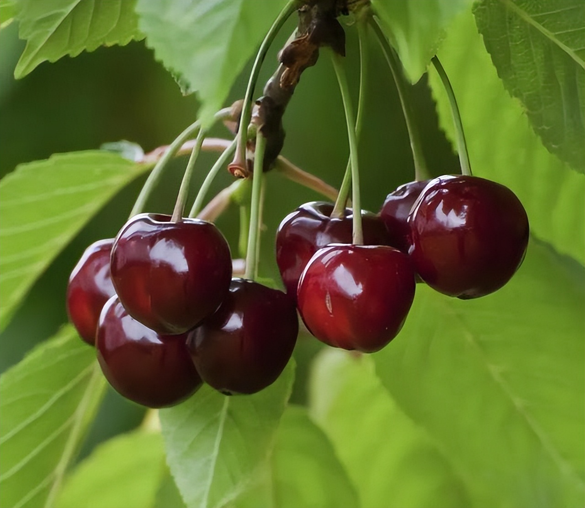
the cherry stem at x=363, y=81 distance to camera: 235 millimeters
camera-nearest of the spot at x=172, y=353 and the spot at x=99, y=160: The spot at x=172, y=353
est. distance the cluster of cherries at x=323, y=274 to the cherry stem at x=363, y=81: 59 millimeters
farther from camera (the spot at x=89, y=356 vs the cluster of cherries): The spot at x=89, y=356
